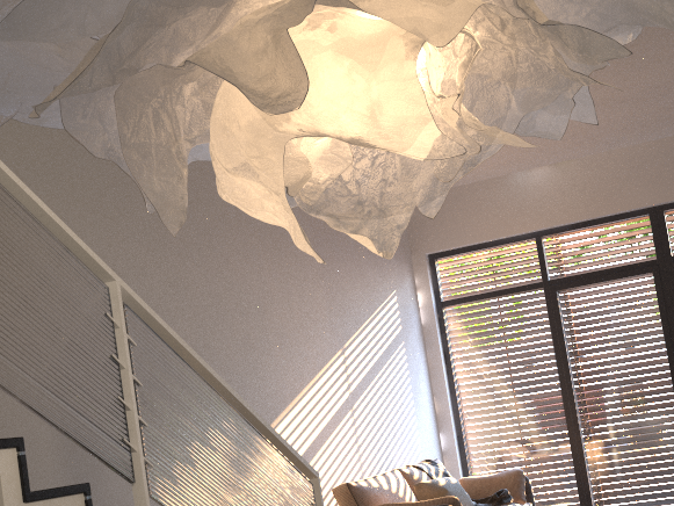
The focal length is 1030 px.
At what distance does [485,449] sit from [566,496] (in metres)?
0.92

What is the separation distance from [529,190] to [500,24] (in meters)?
8.57

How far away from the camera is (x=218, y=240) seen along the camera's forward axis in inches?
261

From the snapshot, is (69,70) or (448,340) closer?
(69,70)

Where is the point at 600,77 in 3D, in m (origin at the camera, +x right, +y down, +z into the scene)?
(1.85, -1.23, 7.22)

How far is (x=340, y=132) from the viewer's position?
4.80 ft

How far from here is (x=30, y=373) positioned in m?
3.23

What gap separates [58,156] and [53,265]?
6.32ft

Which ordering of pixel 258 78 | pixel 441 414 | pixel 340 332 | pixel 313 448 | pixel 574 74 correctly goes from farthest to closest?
1. pixel 441 414
2. pixel 340 332
3. pixel 313 448
4. pixel 574 74
5. pixel 258 78

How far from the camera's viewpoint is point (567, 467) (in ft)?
31.6

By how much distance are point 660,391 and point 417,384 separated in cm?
230

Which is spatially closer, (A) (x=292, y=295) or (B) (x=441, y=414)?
(A) (x=292, y=295)

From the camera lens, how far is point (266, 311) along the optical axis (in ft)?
23.0

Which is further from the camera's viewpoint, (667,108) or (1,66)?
(667,108)

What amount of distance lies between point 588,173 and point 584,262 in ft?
2.79

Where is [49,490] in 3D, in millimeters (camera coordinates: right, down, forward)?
(-901, 746, 3245)

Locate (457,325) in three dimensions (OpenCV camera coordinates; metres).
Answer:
(1.21, 0.73, 10.24)

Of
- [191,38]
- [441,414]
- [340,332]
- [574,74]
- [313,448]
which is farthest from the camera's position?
[441,414]

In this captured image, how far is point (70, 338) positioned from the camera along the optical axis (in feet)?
11.3

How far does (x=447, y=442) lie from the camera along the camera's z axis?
9.96m

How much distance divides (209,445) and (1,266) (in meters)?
1.24

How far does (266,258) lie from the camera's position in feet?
23.6

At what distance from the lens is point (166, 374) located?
12.9 feet
